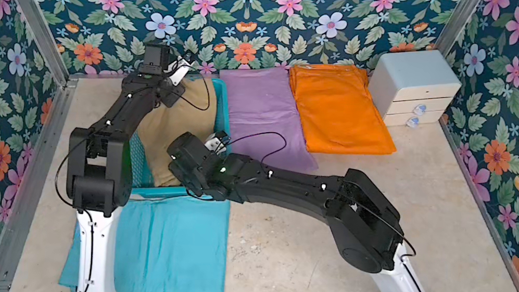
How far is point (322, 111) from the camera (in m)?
1.103
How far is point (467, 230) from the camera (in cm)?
91.7
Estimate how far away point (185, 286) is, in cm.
80.9
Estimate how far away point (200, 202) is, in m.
0.944
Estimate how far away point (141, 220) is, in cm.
89.9
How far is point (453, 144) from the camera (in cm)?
111.8
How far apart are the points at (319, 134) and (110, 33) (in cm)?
67.6
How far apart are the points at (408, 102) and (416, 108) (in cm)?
3.7
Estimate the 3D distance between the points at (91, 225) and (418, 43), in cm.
105.8
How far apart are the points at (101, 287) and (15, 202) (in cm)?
50.5
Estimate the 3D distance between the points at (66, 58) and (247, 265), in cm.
83.7
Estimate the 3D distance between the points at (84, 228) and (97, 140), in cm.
14.6
